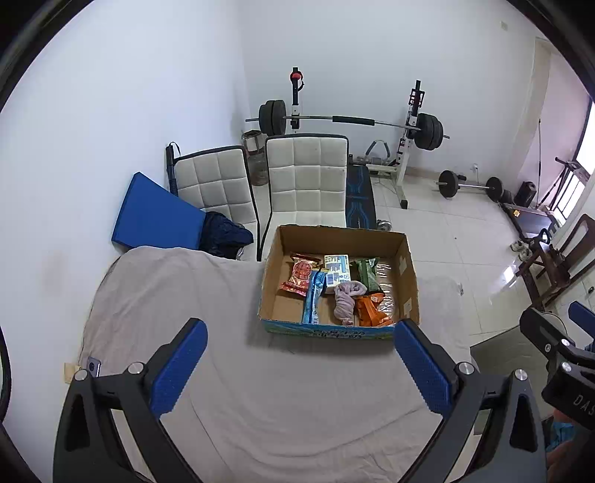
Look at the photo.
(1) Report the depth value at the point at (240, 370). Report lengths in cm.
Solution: 43.8 cm
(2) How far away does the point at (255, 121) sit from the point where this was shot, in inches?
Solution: 69.8 in
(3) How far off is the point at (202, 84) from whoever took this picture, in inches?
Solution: 37.6 in
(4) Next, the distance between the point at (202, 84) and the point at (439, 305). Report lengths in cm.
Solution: 150.5 cm
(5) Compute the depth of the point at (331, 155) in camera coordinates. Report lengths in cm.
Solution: 96.0 cm
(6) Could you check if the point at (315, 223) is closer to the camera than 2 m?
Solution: yes
